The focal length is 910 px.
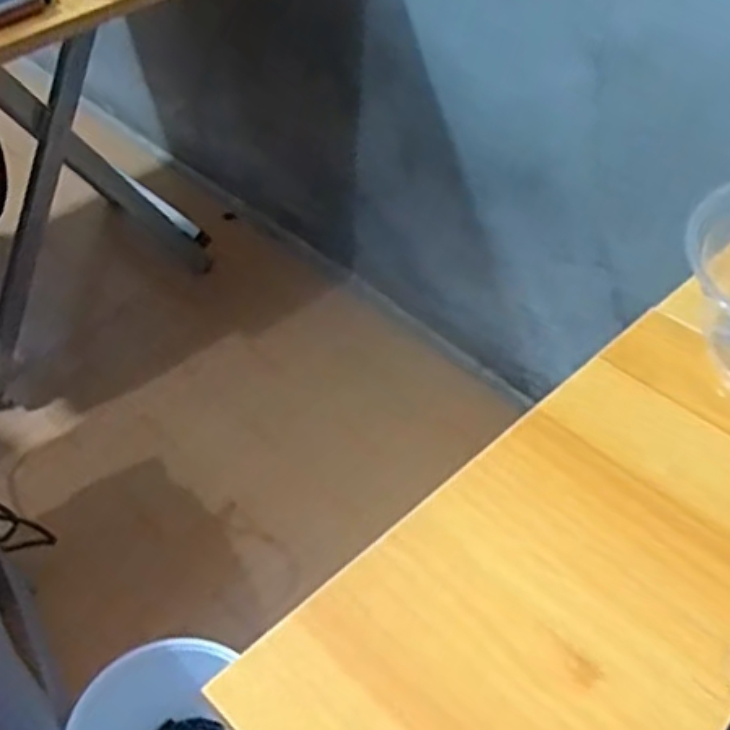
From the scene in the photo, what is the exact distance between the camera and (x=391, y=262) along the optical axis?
112.7 cm

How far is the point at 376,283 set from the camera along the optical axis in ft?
3.825

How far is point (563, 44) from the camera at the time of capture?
2.437 feet

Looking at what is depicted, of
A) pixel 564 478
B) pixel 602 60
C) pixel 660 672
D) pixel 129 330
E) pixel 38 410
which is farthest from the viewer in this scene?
pixel 129 330

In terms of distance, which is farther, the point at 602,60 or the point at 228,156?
the point at 228,156

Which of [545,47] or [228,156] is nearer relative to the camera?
[545,47]

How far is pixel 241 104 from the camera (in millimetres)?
1152

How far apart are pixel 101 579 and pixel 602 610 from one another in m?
0.686

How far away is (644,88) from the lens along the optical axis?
72.5 centimetres

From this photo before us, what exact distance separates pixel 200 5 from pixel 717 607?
3.013ft

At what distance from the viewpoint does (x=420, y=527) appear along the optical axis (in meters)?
0.379

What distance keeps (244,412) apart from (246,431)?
0.028 m

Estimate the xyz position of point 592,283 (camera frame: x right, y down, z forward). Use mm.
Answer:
(220, -79, 898)

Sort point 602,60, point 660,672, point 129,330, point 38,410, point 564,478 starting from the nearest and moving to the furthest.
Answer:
point 660,672 → point 564,478 → point 602,60 → point 38,410 → point 129,330

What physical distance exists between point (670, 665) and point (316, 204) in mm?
933

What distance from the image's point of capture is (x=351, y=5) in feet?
2.978

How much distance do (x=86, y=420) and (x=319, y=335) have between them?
1.024ft

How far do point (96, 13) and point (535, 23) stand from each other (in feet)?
1.164

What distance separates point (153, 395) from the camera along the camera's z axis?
1.080m

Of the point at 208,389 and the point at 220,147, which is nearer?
the point at 208,389

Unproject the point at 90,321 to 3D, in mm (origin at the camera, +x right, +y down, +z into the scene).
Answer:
(-362, -58, 1180)

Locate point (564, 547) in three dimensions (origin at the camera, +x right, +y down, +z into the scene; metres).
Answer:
(0.080, 0.073, 0.374)

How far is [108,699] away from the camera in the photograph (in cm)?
72.7
